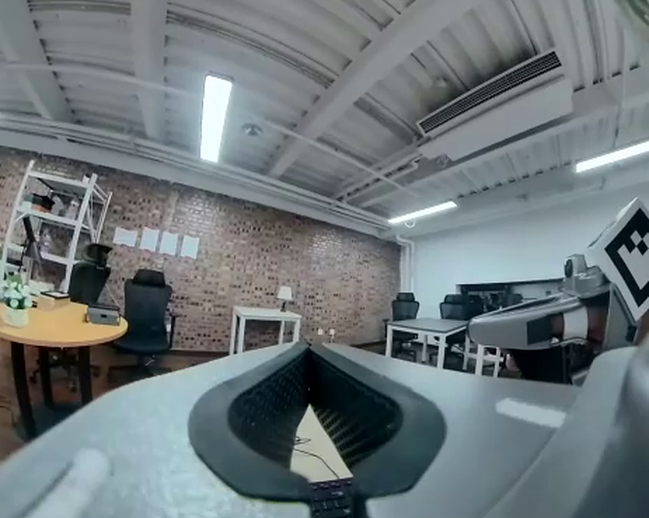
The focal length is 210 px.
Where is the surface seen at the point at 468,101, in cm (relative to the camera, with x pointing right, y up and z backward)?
(125.4, 128.2, -131.3)

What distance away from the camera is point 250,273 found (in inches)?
116.85

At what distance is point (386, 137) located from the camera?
7.432ft

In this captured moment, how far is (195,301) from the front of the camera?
2.502 m

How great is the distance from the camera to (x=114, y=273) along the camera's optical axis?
1.904m

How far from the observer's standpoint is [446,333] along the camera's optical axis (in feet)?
7.076

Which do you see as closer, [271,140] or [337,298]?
[271,140]

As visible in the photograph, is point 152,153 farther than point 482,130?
Yes

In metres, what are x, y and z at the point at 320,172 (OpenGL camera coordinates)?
(-0.051, 1.348, -3.113)

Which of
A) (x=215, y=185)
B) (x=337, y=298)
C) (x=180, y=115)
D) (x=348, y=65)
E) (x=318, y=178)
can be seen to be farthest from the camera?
(x=337, y=298)

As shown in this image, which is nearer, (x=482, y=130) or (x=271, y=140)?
(x=482, y=130)

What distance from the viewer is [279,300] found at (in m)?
3.205

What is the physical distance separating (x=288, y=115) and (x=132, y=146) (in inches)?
78.74

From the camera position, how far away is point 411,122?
1979mm

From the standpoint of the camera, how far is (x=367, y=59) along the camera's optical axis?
1.148 metres

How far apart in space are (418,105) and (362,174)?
1.329 metres

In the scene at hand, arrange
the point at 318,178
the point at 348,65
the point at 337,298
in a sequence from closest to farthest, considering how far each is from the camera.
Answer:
the point at 348,65 < the point at 318,178 < the point at 337,298

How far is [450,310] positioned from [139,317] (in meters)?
4.512

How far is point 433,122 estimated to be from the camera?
1619 millimetres

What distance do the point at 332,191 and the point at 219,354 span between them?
3.247 m

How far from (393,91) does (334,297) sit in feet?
10.432

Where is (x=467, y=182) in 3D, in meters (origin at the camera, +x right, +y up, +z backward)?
(2.377, 1.200, -3.005)

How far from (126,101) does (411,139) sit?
11.358 feet
